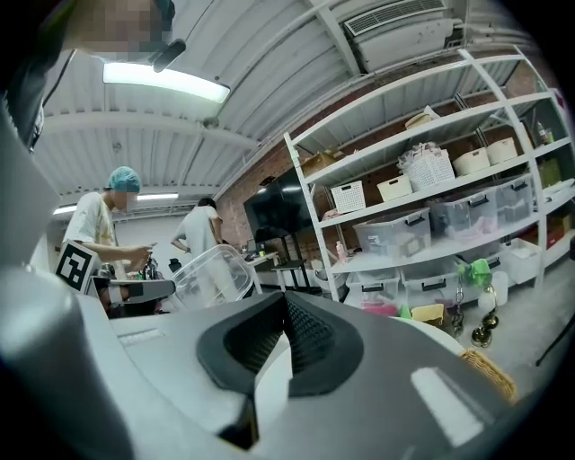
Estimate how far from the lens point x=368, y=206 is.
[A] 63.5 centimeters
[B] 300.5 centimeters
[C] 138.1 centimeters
C
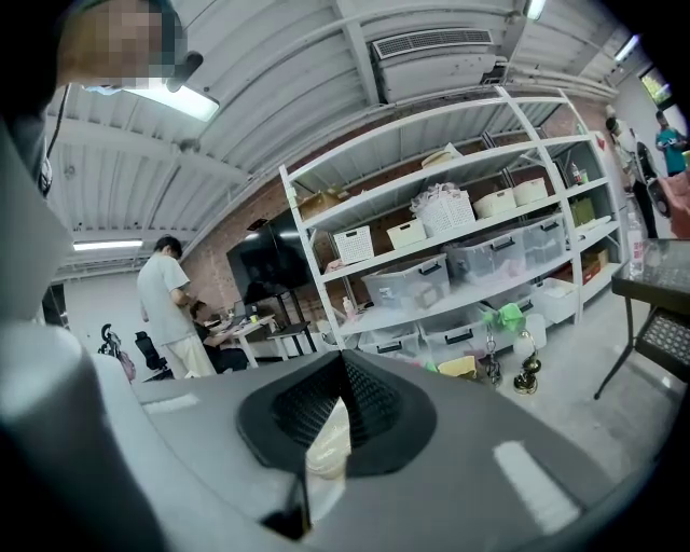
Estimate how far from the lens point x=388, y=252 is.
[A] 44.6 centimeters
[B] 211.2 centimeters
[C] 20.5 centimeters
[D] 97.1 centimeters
D
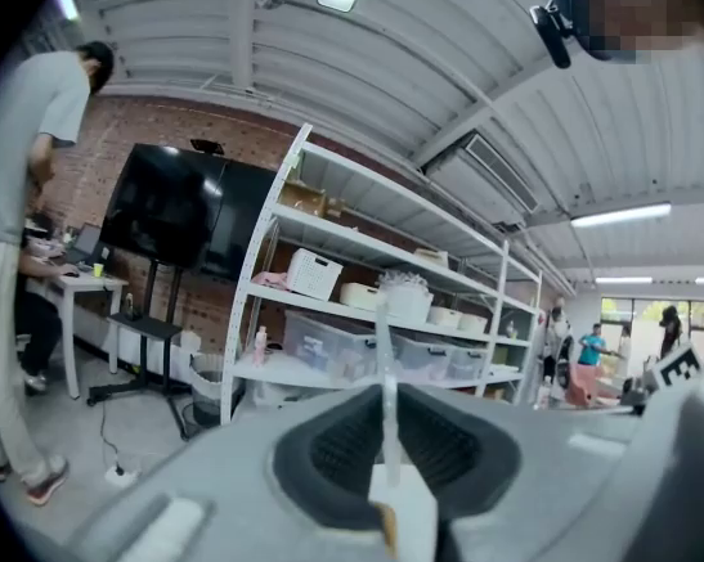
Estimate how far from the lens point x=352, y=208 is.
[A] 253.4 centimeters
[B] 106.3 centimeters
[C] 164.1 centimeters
C
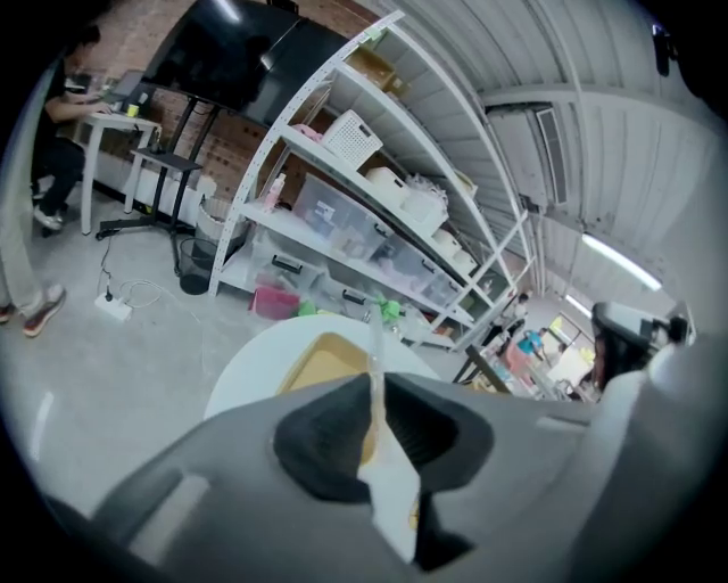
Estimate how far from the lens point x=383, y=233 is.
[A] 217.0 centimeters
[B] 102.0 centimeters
B
